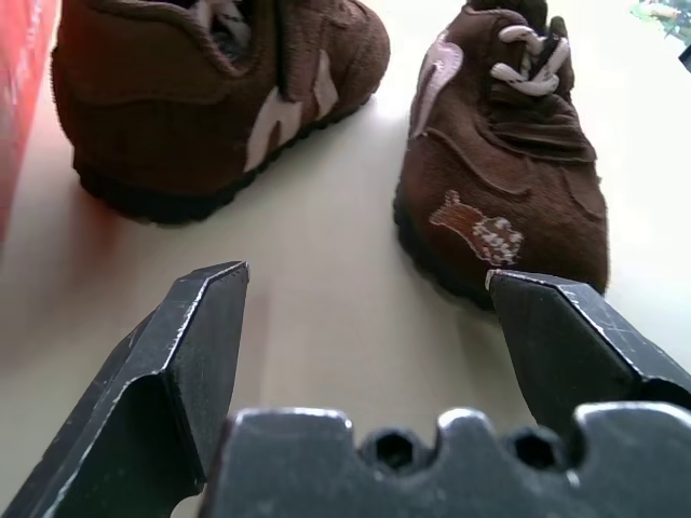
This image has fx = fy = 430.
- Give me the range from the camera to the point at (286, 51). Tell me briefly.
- In this image, the depth of the point at (286, 51) is roughly 12.9 cm.
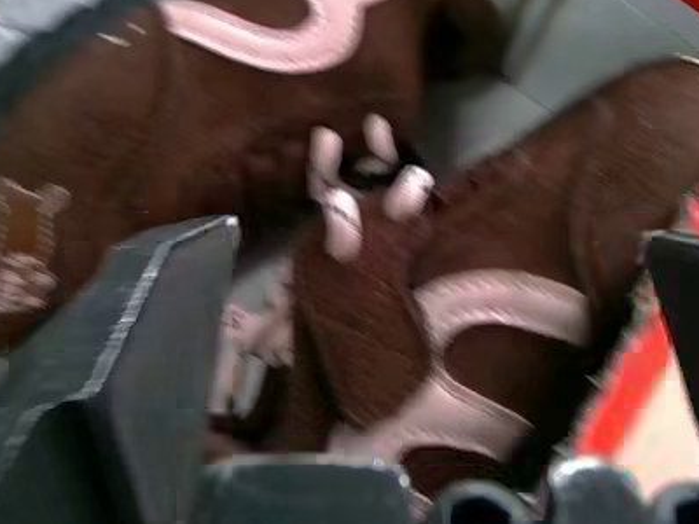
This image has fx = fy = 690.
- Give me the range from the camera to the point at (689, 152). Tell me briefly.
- In this image, the depth of the point at (689, 152) is roughly 14.3 cm.
